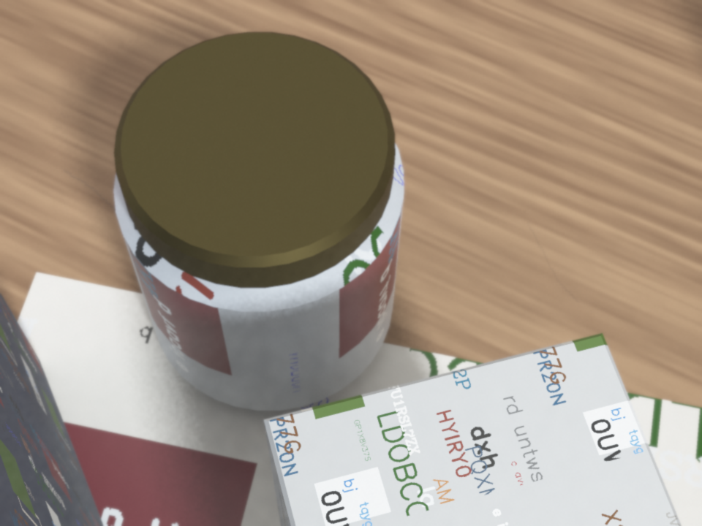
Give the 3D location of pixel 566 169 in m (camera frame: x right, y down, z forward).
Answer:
(0.074, -0.032, 0.402)

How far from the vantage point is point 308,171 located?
28.7 cm

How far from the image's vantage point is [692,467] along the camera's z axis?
1.159 feet

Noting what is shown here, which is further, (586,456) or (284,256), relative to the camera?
(284,256)

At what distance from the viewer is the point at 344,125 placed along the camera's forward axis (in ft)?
0.964

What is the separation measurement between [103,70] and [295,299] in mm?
167

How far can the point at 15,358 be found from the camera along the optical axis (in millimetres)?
284

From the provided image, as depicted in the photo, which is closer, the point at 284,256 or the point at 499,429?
the point at 499,429

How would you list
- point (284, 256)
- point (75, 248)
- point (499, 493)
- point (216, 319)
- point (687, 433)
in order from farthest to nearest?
point (75, 248)
point (687, 433)
point (216, 319)
point (284, 256)
point (499, 493)

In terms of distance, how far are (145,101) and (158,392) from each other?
105 mm

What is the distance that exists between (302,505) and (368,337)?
0.454 feet

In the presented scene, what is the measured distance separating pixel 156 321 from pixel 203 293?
48 mm

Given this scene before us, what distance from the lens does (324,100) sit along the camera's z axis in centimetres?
29.7

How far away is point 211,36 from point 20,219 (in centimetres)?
9.7

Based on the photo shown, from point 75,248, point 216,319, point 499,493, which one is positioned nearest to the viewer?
point 499,493

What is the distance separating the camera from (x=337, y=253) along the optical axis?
285 millimetres

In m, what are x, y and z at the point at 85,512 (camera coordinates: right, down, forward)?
(-0.068, 0.064, 0.300)

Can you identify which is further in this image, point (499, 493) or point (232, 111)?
point (232, 111)

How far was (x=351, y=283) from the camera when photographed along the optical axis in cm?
29.7

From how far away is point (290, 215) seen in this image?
28.2cm

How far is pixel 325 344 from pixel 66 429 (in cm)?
9.1

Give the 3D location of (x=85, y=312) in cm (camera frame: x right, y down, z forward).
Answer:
(-8.5, 1.6, 37.5)

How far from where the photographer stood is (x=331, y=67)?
0.990 ft
